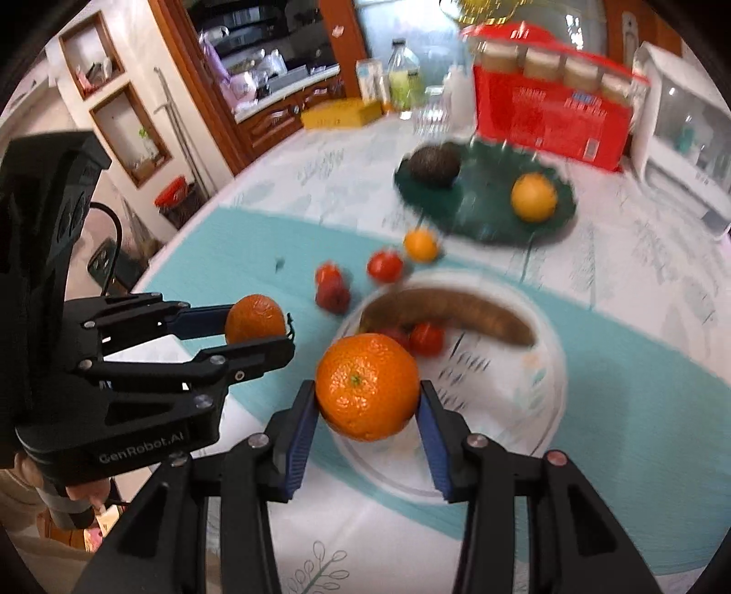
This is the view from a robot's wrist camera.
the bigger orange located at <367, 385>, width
I'd say 4 cm.
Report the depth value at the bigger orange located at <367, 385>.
Looks like 10 cm.
